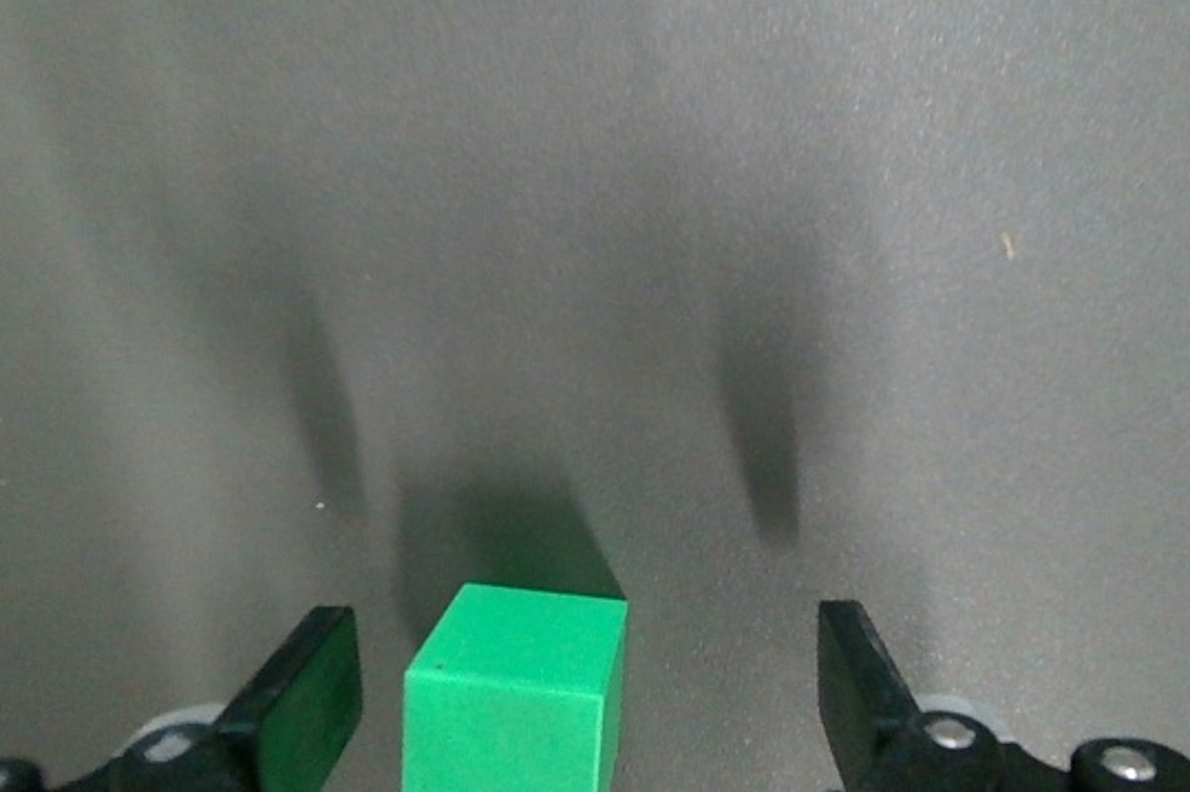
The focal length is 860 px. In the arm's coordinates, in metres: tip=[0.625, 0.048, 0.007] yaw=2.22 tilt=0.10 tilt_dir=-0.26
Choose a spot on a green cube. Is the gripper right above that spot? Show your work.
Green cube: at (513, 722)
Spot straight below the gripper: (591, 665)
Offset right in the picture ≈ -0.011 m
Offset up in the picture ≈ 0.001 m
Picture right, in the arm's axes = (cos(yaw), sin(yaw)) = (cos(2.22), sin(2.22)) = (-0.605, 0.797)
Picture up, in the arm's axes = (-sin(yaw), cos(yaw)) = (-0.797, -0.605)
Move = offset right × picture right + offset up × picture up = -0.011 × (-0.605, 0.797) + 0.001 × (-0.797, -0.605) = (0.006, -0.009) m
New position = tip + move = (0.625, 0.048) + (0.006, -0.009) = (0.631, 0.039) m
Distance to move = √(0.006² + (-0.009)²) = 0.011 m
Lined up (within 0.02 m)? 0.011 < 0.02, so yes
